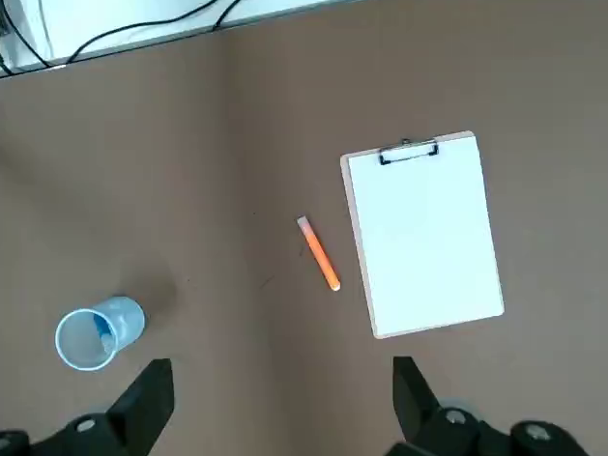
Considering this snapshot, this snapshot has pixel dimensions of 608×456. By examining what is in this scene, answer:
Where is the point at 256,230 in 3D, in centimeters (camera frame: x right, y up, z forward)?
(-7.8, -0.4, 61.8)

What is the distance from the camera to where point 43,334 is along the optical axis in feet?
2.07

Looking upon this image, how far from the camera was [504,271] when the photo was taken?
2.005 feet

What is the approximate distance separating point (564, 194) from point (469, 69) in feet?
0.84

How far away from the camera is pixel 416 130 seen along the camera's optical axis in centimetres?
60.6

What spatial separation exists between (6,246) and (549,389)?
94.0 centimetres

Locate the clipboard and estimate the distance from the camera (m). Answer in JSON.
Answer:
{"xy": [421, 238], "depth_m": 0.610}

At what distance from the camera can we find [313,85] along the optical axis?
60.7 centimetres

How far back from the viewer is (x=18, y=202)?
62.3 centimetres

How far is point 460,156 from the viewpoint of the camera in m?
0.60

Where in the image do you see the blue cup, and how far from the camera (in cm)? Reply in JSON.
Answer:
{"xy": [125, 321], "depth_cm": 56.7}

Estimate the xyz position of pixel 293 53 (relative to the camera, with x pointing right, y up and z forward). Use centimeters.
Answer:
(-1.7, 28.3, 60.6)

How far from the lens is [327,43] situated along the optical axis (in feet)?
1.98

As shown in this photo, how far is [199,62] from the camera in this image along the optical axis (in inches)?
24.00

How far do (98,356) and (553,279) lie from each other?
73.2 cm

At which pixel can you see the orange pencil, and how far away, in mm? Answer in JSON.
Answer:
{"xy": [319, 253], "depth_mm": 611}

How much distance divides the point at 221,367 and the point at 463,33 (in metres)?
0.68
